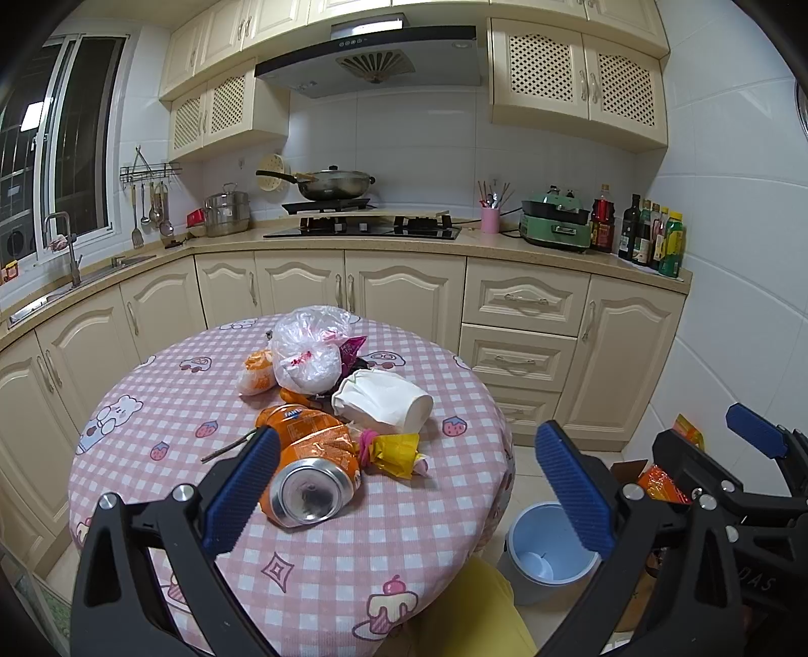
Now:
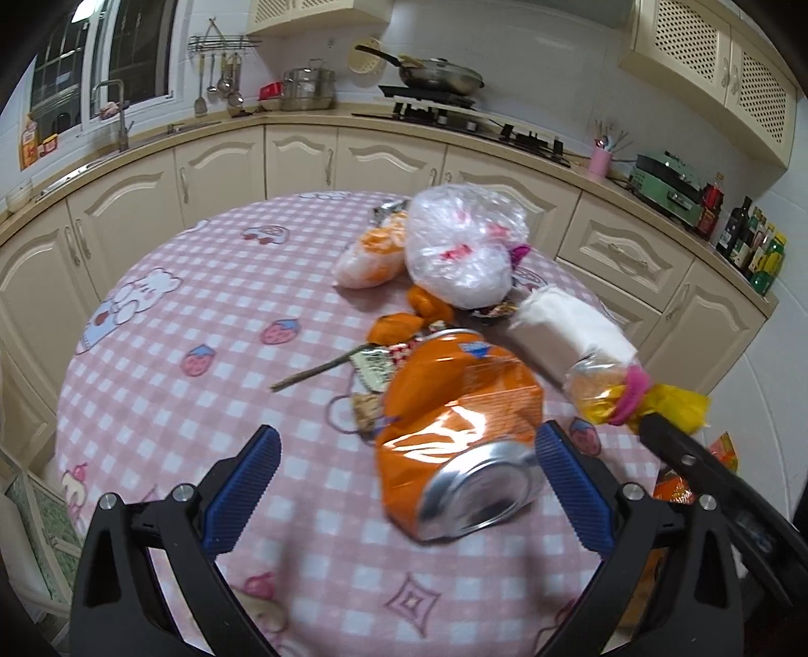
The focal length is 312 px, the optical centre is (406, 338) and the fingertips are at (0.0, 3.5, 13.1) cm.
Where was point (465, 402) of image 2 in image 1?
[295, 445]
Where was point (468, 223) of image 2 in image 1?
[309, 335]
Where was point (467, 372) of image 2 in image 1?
[290, 427]
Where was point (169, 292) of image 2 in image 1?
[136, 411]
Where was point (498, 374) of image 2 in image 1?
[312, 425]
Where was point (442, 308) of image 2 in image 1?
[298, 397]
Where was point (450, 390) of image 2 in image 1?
[285, 440]
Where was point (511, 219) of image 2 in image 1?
[340, 323]
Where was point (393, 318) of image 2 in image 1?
[267, 410]
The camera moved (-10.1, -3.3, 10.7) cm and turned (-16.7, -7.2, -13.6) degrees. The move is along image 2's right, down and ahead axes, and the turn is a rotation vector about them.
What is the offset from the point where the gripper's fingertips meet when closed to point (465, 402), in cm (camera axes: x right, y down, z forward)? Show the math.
In image 1: (295, 445)
Lens distortion: too large to triangulate
Depth by eye ≈ 15.0 cm
Right of the camera = (x − centre x) × depth ÷ focal length = (465 − 406) × 15.0 ÷ 312 = 2.8 cm
Down from the camera = (y − centre y) × depth ÷ focal length = (402 − 338) × 15.0 ÷ 312 = 3.1 cm
Offset = (right, down, depth) − fingertips = (2.8, 3.1, 15.0) − (0.0, 3.5, 13.1) = (2.8, -0.4, 1.9) cm
Between the fingers? no
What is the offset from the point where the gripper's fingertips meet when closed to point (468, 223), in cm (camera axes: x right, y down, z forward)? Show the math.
In image 1: (309, 335)
Lens distortion: too large to triangulate
Depth by eye ≈ 23.1 cm
Right of the camera ≈ 4.9 cm
Down from the camera ≈ -9.1 cm
Offset = (right, down, depth) − fingertips = (4.9, -9.1, 23.1) − (0.0, 3.5, 13.1) = (4.9, -12.6, 10.0) cm
Between the fingers? no
